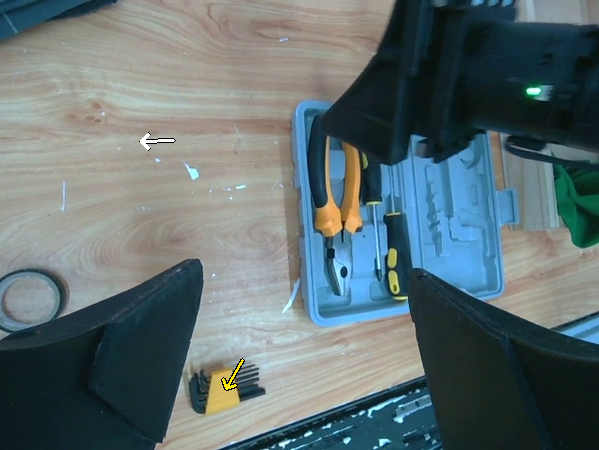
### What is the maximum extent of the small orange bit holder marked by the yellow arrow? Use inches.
2.2 in

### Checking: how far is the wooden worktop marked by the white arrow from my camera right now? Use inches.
11.3 in

